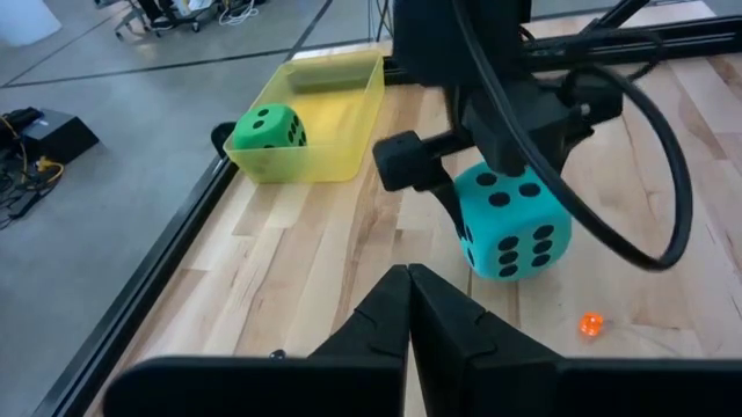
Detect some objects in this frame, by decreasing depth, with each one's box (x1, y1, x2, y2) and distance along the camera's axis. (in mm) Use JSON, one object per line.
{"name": "black box", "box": [22, 109, 99, 164], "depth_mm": 2635}
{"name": "yellow plastic bin", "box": [224, 50, 384, 183], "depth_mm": 663}
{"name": "small orange die", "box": [580, 312, 604, 337], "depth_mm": 307}

